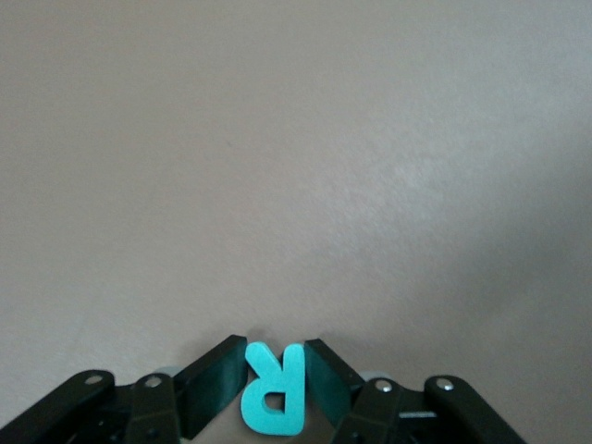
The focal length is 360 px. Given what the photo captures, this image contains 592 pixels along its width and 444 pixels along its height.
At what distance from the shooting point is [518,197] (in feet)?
0.597

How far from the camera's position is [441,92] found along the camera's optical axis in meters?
0.199

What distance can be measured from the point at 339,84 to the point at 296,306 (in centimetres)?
12.2

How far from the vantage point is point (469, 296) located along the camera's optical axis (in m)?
0.167

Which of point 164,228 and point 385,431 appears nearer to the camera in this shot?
point 385,431

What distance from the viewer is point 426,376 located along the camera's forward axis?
6.16 inches

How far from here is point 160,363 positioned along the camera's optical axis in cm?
15.5

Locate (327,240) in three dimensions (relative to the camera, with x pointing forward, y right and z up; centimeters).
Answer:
(17.3, 1.4, -0.7)

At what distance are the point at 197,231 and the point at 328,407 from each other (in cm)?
10.6

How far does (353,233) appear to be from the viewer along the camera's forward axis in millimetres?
174

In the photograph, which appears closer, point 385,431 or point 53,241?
point 385,431

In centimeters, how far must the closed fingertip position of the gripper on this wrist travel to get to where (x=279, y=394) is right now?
1.7

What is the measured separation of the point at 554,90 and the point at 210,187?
0.652 ft

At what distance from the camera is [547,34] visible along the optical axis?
21.2 centimetres

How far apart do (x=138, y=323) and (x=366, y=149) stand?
0.139 metres

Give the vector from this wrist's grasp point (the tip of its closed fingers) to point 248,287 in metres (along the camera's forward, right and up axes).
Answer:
(0.001, -0.013, 0.034)

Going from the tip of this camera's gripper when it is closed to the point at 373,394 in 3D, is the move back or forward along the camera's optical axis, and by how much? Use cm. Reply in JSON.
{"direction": "back", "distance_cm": 5.5}

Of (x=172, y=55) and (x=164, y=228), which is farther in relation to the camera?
(x=172, y=55)

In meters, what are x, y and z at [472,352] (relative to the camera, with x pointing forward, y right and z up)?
(0.160, 0.078, -0.057)

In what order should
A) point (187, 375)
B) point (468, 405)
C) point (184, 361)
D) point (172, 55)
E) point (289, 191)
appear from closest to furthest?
point (468, 405)
point (187, 375)
point (184, 361)
point (289, 191)
point (172, 55)

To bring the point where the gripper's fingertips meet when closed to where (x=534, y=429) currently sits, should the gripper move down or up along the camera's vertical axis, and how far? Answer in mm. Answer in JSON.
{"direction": "down", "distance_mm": 25}

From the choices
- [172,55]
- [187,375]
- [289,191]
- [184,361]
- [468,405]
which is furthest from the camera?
[172,55]

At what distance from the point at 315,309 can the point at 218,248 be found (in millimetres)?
54

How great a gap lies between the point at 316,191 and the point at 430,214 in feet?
0.189

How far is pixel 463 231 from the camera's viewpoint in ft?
0.577

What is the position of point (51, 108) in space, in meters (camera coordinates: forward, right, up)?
(0.189, -0.132, 0.062)

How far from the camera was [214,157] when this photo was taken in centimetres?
18.4
